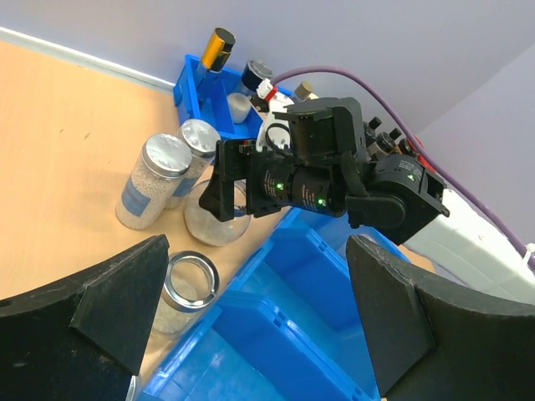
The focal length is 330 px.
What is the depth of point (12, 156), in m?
0.43
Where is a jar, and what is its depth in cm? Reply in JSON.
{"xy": [164, 160], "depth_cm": 37.3}
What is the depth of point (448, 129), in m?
0.93
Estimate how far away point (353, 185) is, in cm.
30.8
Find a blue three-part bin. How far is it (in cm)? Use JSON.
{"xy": [281, 337], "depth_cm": 39.0}
